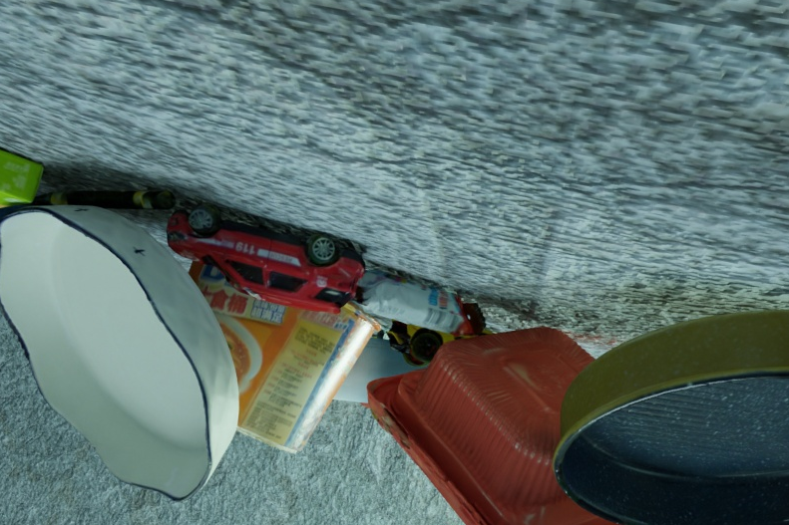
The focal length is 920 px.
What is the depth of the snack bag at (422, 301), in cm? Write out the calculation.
Edges: (359, 285), (483, 321)
Actual size parallel to the image plane ≈ 8.5 cm
Size in pixels = √((483 - 359)² + (321 - 285)²) = 129 px
Depth = focal length × actual size / size in pixels = 920 × 8.5 / 129 = 60.6 cm
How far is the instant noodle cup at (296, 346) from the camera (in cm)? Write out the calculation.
Edges: (189, 271), (380, 328)
Actual size parallel to the image plane ≈ 14.5 cm
Size in pixels = √((380 - 189)² + (328 - 271)²) = 199 px
Depth = focal length × actual size / size in pixels = 920 × 14.5 / 199 = 67.0 cm
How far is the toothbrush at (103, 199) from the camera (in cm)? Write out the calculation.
Edges: (33, 199), (176, 199)
Actual size parallel to the image plane ≈ 9.0 cm
Size in pixels = 176 - 33 = 143 px
Depth = focal length × actual size / size in pixels = 920 × 9.0 / 143 = 57.9 cm
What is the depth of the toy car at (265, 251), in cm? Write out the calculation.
Edges: (166, 235), (359, 281)
Actual size parallel to the image plane ≈ 11.9 cm
Size in pixels = √((359 - 166)² + (281 - 235)²) = 198 px
Depth = focal length × actual size / size in pixels = 920 × 11.9 / 198 = 55.3 cm
